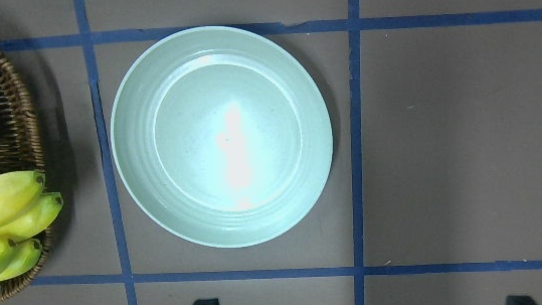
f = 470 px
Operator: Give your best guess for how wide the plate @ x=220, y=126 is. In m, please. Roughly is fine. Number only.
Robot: 0.20
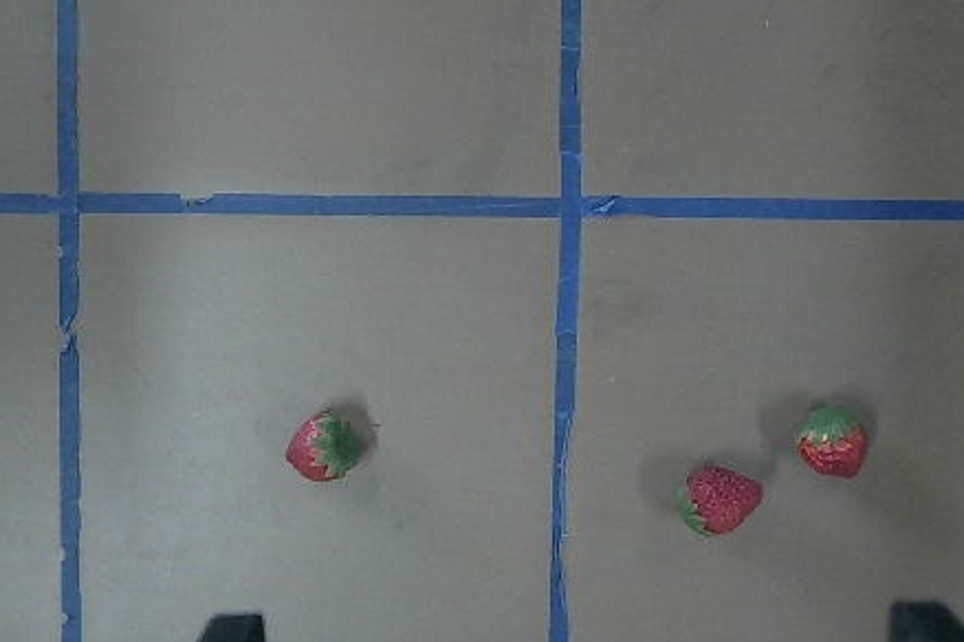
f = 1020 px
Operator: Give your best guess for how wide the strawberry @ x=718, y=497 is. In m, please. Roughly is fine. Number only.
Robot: 0.03
